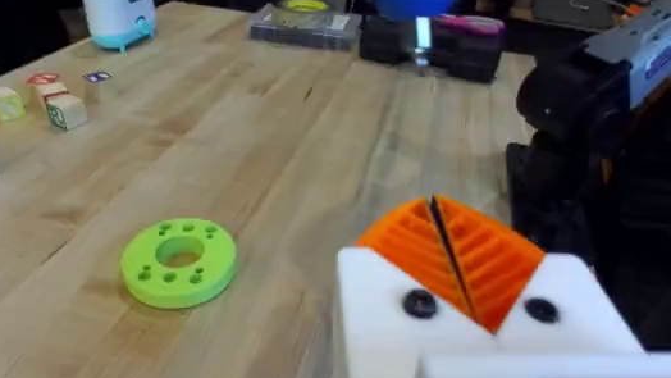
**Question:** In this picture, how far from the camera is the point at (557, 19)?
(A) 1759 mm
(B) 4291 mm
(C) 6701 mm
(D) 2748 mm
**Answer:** (A)

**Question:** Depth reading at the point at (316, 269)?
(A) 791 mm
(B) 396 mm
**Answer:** (B)

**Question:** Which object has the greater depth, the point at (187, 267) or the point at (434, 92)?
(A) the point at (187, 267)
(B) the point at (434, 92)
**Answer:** (B)

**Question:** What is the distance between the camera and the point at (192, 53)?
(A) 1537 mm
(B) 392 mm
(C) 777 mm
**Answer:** (C)

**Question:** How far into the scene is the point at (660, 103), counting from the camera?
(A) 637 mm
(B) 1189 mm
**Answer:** (B)

